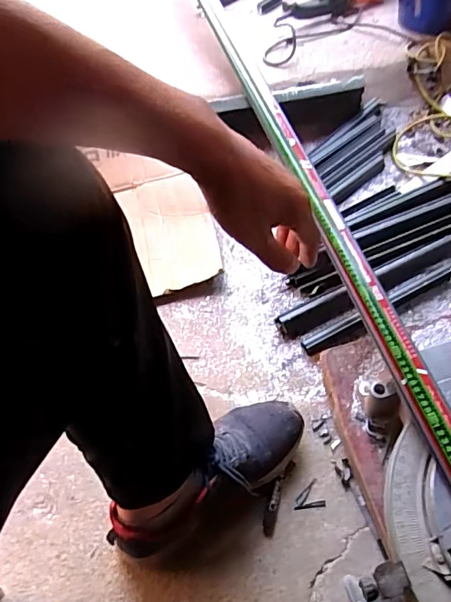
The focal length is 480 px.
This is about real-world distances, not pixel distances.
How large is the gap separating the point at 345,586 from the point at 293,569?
68 millimetres

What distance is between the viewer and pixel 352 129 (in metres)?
0.988

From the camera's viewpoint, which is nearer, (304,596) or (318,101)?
(304,596)

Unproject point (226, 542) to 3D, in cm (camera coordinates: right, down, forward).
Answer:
(0.5, 31.6, 62.4)

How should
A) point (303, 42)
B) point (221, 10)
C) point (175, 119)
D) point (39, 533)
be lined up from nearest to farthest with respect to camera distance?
1. point (175, 119)
2. point (39, 533)
3. point (303, 42)
4. point (221, 10)

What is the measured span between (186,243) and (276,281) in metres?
0.182

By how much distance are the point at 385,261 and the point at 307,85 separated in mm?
446

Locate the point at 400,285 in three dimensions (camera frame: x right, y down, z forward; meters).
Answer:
(0.307, -0.027, 0.792)

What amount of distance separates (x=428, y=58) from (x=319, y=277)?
24.69 inches

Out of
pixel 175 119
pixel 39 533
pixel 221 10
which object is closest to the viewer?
pixel 175 119

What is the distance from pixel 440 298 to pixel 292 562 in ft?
1.549

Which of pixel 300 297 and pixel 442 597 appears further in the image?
pixel 300 297

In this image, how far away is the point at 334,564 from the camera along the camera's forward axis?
0.587 m

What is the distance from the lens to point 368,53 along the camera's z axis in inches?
42.60

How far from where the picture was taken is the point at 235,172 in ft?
1.260

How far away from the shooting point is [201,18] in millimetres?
1341

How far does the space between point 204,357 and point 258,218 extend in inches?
16.44

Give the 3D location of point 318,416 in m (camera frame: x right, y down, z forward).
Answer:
(0.141, 0.171, 0.692)

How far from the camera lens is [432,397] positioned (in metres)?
0.554

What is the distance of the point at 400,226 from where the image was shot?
0.827 meters

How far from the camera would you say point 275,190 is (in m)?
0.399

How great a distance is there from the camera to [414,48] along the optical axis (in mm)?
1051

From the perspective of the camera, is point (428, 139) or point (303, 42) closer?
point (428, 139)
